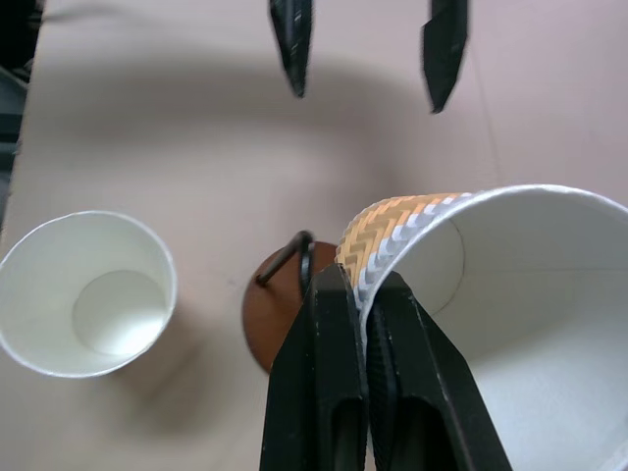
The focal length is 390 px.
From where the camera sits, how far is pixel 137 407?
0.23 m

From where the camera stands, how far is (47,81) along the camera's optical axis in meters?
0.27

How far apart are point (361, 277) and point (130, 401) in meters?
0.21

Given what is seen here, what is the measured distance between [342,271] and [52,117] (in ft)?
0.90

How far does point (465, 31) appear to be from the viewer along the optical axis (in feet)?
0.58

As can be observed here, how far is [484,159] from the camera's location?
0.38 m

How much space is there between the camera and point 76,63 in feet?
0.91

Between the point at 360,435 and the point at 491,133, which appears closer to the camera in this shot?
the point at 360,435

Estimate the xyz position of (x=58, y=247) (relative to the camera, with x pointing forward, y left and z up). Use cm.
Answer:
(18.2, 11.9, -0.6)

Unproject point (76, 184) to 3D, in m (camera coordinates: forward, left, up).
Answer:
(0.255, 0.156, 0.034)

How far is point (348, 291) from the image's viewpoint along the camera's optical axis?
73 mm

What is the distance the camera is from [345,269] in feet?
0.28

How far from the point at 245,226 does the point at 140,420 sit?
141 millimetres

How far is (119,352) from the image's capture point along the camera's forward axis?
9.18 inches

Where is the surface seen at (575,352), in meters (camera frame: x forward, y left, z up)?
(0.098, -0.068, -0.030)

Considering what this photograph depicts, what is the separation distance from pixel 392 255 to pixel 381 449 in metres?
0.03

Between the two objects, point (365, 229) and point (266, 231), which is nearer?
point (365, 229)

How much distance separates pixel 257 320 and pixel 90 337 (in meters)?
0.10

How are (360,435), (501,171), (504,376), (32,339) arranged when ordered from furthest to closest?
(501,171)
(32,339)
(504,376)
(360,435)

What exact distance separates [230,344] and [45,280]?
116mm

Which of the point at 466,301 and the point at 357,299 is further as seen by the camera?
the point at 466,301

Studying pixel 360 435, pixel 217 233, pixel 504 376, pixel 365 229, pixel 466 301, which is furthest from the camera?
pixel 217 233

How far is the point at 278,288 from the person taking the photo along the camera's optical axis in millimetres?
269
